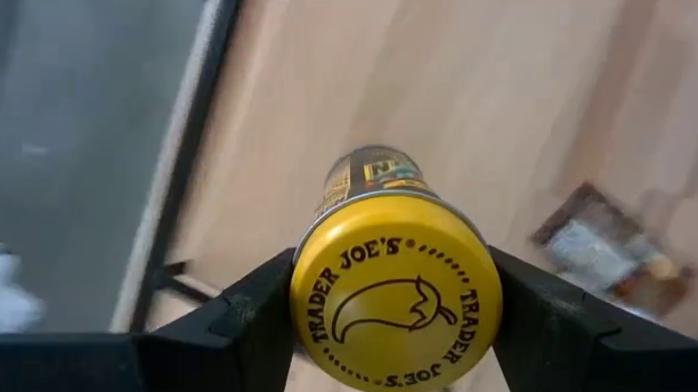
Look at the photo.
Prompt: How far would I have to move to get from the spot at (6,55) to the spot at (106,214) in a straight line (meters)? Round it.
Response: 0.77 m

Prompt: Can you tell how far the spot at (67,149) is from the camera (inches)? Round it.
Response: 55 in

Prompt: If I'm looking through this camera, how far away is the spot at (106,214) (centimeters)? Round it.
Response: 137 cm

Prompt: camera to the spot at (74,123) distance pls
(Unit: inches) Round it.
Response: 55 in

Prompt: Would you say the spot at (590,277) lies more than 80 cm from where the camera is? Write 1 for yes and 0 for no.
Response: 0

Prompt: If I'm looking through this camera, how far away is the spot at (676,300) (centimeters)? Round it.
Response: 32 cm

